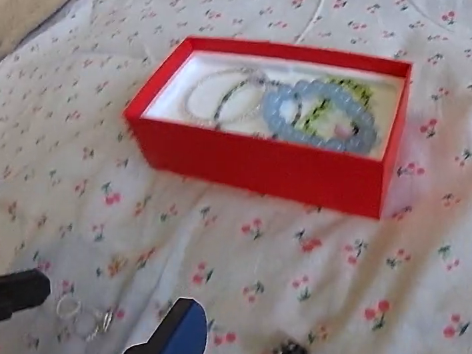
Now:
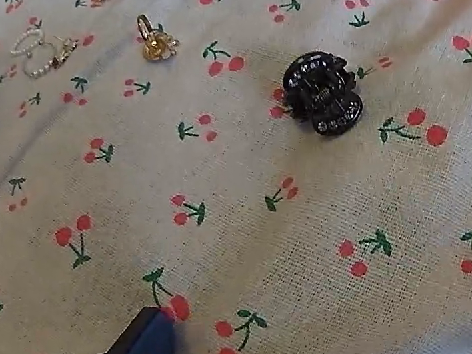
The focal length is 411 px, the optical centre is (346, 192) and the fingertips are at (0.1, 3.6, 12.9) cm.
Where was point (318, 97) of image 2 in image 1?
out of view
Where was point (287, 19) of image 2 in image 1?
[257, 299]
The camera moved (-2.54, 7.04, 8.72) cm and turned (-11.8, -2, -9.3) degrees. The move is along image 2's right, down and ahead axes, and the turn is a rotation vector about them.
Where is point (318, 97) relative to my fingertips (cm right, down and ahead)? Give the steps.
Same point in image 1: out of view, so can't triangulate
Depth by eye ≈ 11.9 cm
Right of the camera = (x − centre x) × depth / focal length = (318 − 346) × 11.9 / 411 = -0.8 cm
Down from the camera = (y − centre y) × depth / focal length = (97 − 192) × 11.9 / 411 = -2.8 cm
Offset = (right, down, depth) − fingertips = (-0.8, -2.8, 11.9) − (0.1, 3.6, 12.9) = (-0.9, -6.4, -1.0) cm
Between the fingers? no
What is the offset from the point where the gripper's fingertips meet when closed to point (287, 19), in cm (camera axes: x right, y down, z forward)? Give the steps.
Same point in image 1: (257, 299)
Lens distortion: too large to triangulate
Depth by eye ≈ 14.3 cm
Right of the camera ≈ -2.2 cm
Down from the camera ≈ -6.5 cm
Offset = (right, down, depth) − fingertips = (-2.2, -6.5, 14.3) − (0.1, 3.6, 12.9) = (-2.3, -10.1, 1.4) cm
Between the fingers? no
